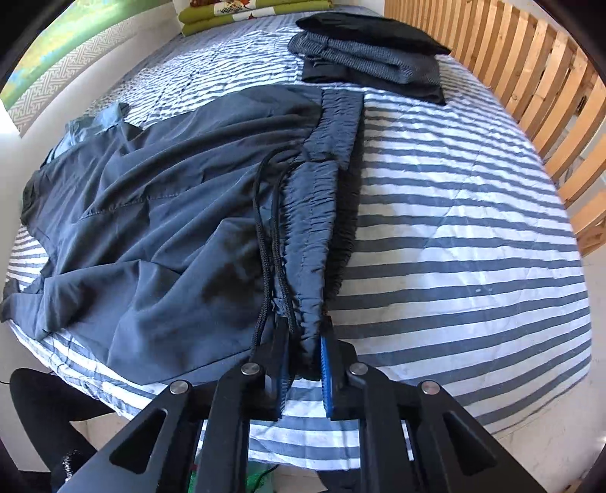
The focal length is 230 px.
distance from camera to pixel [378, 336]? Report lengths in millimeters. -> Roughly 146 millimeters
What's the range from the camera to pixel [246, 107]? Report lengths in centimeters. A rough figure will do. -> Roughly 19 centimeters
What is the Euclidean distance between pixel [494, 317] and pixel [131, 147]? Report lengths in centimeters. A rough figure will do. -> Roughly 45 centimeters
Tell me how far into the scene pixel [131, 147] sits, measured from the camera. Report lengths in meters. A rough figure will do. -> Roughly 0.23 meters
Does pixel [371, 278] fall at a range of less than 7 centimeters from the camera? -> No
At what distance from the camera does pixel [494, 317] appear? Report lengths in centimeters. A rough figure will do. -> Roughly 14 centimeters
